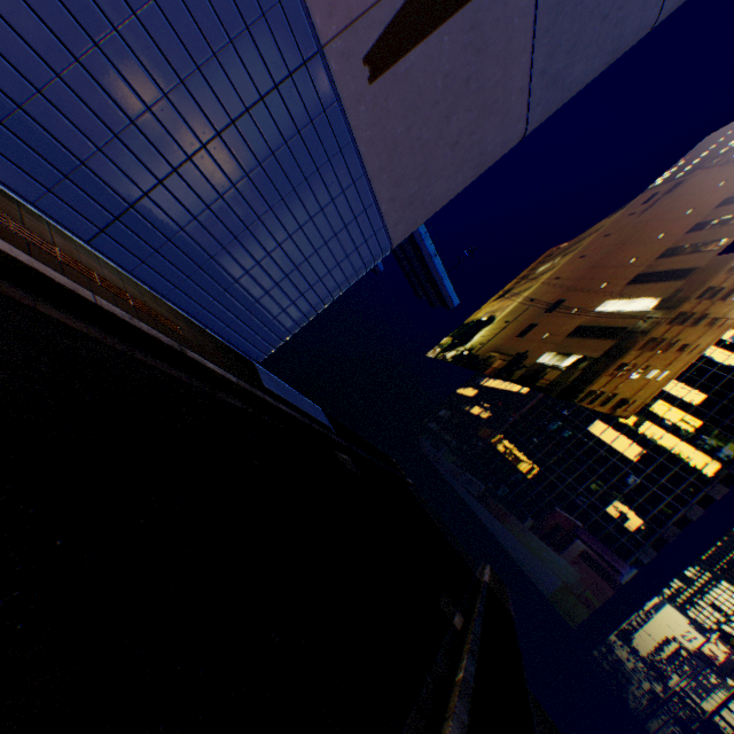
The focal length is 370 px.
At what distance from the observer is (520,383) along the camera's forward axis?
28.6 meters

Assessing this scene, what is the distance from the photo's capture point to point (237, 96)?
17.2 feet

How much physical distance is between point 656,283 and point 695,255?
10.4ft

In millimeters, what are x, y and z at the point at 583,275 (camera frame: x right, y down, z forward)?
(21869, -9223, 37125)

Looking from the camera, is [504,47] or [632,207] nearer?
[504,47]

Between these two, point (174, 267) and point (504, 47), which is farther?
point (504, 47)

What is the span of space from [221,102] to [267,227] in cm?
205

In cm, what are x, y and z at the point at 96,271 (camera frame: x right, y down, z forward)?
(-369, -131, 502)

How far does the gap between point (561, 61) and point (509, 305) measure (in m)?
39.0

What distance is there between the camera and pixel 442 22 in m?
6.26

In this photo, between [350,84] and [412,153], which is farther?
[412,153]

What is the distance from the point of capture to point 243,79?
5.15 metres

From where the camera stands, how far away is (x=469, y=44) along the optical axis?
6.82 m

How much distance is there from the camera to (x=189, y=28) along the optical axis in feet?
14.7

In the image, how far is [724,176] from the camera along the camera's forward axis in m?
33.5

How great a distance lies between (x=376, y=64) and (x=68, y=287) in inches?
227

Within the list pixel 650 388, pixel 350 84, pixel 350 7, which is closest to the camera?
pixel 350 7

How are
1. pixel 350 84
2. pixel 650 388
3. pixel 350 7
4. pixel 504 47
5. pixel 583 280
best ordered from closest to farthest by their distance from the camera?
pixel 350 7
pixel 350 84
pixel 504 47
pixel 650 388
pixel 583 280

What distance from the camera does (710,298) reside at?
70.9 ft

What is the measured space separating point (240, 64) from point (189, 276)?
10.9 feet

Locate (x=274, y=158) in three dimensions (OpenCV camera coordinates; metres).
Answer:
(-1.54, -3.47, 6.12)

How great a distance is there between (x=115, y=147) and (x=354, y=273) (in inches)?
208

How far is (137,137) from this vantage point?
4887 mm
